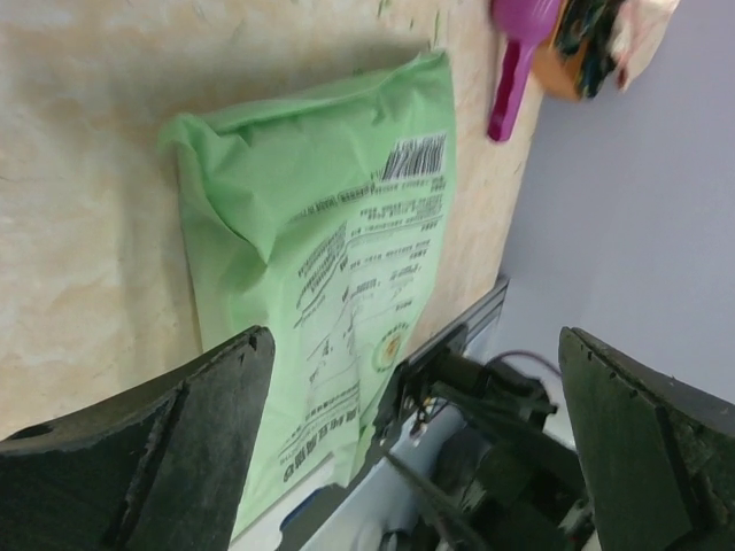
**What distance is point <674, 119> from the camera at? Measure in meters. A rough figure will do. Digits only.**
0.69

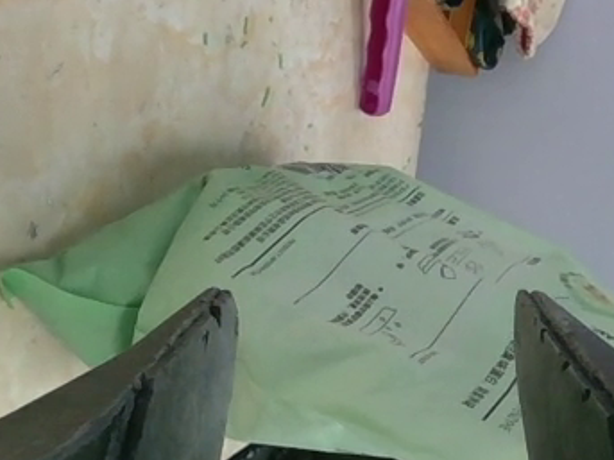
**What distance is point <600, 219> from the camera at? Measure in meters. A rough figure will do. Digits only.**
0.86

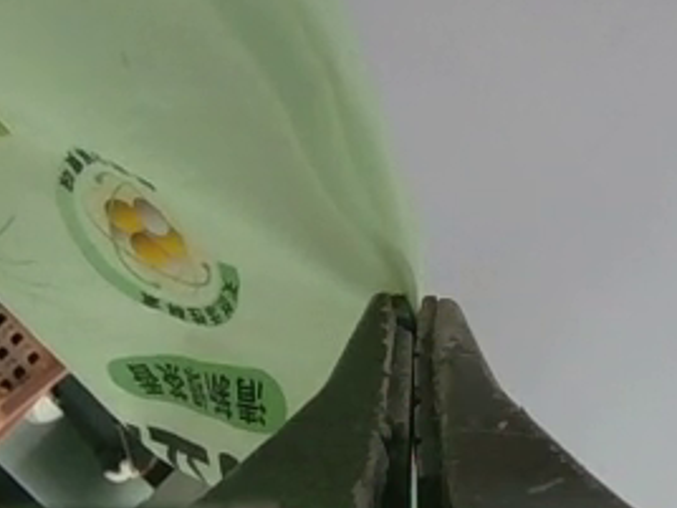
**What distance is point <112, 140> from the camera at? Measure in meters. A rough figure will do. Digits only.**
0.18

